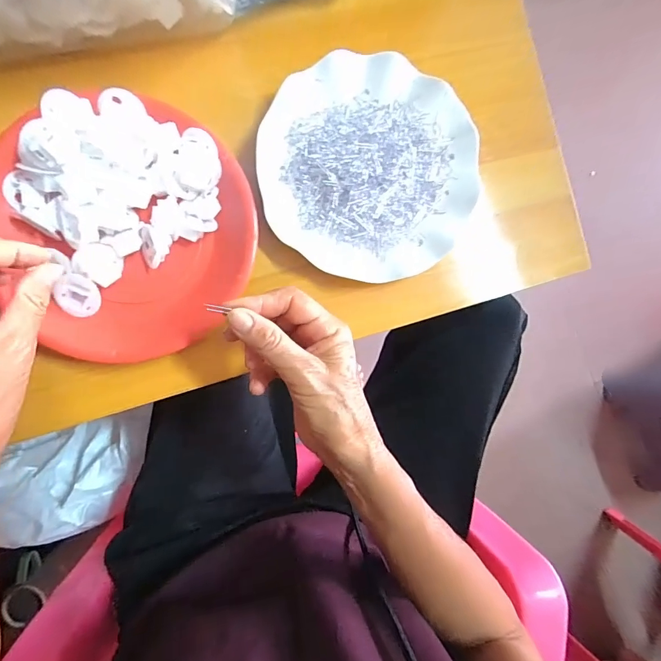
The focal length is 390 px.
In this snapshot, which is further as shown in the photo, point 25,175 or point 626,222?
point 626,222

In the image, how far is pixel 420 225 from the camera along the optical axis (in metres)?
0.332

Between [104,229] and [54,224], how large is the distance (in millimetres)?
33

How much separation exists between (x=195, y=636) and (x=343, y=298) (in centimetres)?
26.4

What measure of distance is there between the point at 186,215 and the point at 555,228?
0.338m

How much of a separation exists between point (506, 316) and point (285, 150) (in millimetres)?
320

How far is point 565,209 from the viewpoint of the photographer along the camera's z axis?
36.2 cm

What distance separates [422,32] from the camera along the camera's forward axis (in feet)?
1.207

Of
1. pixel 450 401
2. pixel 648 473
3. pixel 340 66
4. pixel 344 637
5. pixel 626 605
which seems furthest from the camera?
pixel 626 605

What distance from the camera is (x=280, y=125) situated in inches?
12.21

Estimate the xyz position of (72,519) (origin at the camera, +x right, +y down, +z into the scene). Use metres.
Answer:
(-0.305, 0.223, 0.456)

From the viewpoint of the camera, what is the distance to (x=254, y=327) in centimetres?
24.1

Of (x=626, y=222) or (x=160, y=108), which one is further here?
(x=626, y=222)

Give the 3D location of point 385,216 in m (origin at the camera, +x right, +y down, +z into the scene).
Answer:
(0.046, -0.095, 0.323)

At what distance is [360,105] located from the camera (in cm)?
32.7

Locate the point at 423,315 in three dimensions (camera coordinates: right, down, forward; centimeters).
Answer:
(8.2, -1.3, 34.4)

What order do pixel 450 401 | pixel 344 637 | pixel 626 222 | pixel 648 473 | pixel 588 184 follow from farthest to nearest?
pixel 588 184
pixel 626 222
pixel 648 473
pixel 450 401
pixel 344 637

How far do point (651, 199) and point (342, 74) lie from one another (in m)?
1.231

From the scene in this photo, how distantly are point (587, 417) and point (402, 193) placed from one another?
0.932 metres

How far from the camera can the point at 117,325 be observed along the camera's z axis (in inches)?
11.56

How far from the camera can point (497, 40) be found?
1.192 ft

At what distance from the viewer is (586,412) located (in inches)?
38.19
